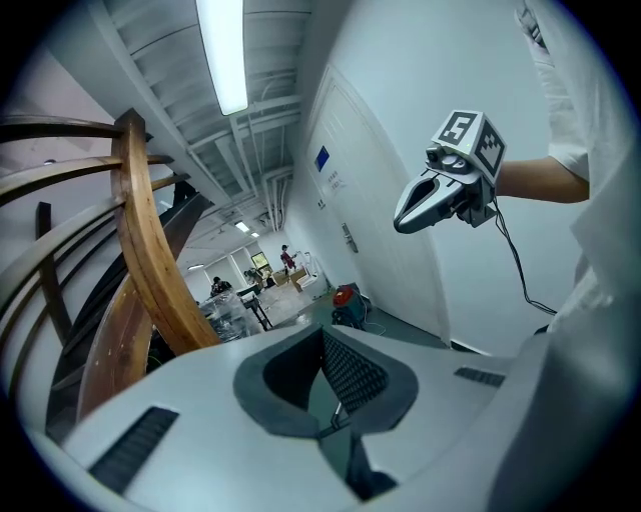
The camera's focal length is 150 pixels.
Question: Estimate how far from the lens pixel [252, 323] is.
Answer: Roughly 1.31 m.

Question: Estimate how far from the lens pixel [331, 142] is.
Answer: Roughly 1.06 m.

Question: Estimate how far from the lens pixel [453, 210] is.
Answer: Roughly 0.17 m.

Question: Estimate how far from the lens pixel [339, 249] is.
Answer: Roughly 2.08 m.

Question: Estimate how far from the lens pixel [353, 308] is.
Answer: Roughly 1.68 m.

